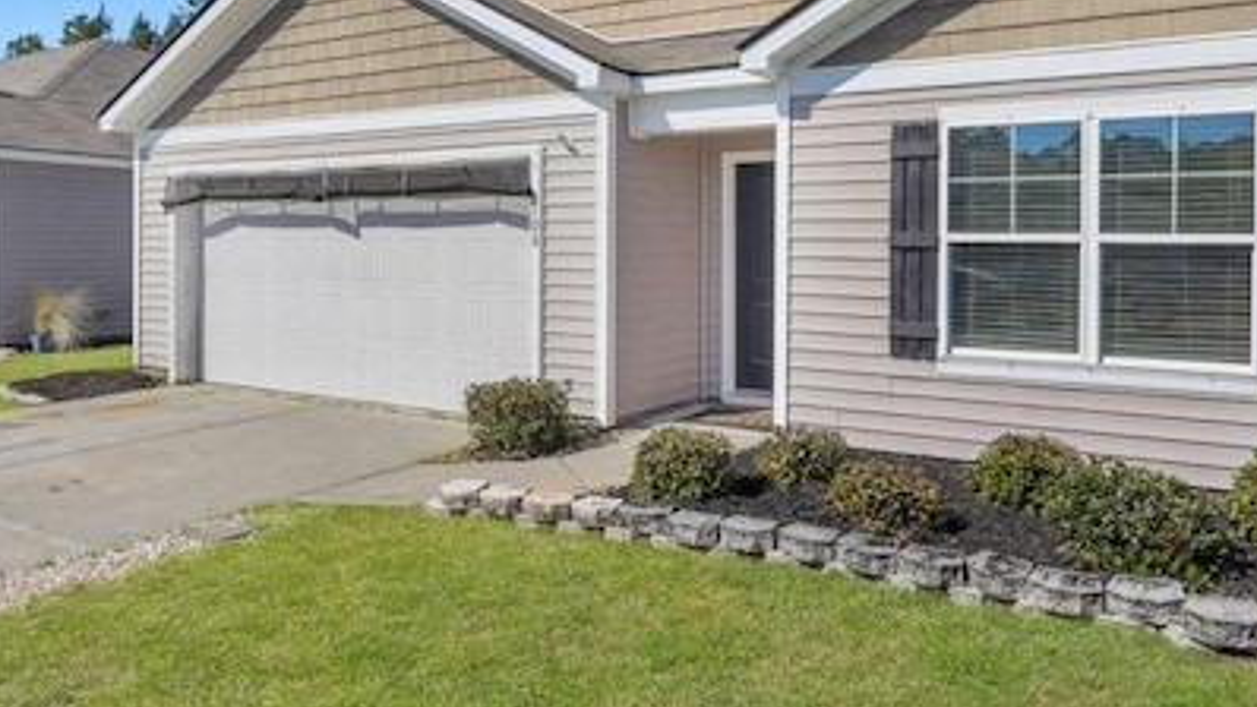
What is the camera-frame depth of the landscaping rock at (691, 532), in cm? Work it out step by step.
Edges: (654, 535), (717, 544)
Actual size across the view ≈ 37.1 cm
Size in the image = √((717 − 654)² + (544 − 535)²) = 64 px
Focal length ≈ 950 px
Depth = focal length × actual size ÷ size in the image = 950 × 37.1 ÷ 64 = 550.7 cm
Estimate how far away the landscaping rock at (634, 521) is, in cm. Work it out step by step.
Edges: (606, 526), (667, 529)
Actual size across the view ≈ 36.3 cm
Size in the image = √((667 − 606)² + (529 − 526)²) = 61 px
Depth = focal length × actual size ÷ size in the image = 950 × 36.3 ÷ 61 = 565.3 cm
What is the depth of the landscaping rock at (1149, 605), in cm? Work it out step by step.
Edges: (1103, 595), (1184, 601)
Actual size across the view ≈ 36.9 cm
Size in the image = √((1184 − 1103)² + (601 − 595)²) = 81 px
Depth = focal length × actual size ÷ size in the image = 950 × 36.9 ÷ 81 = 432.8 cm
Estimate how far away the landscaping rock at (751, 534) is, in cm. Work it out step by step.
Edges: (719, 536), (775, 536)
Actual size across the view ≈ 31.7 cm
Size in the image = 775 − 719 = 56 px
Depth = focal length × actual size ÷ size in the image = 950 × 31.7 ÷ 56 = 537.8 cm
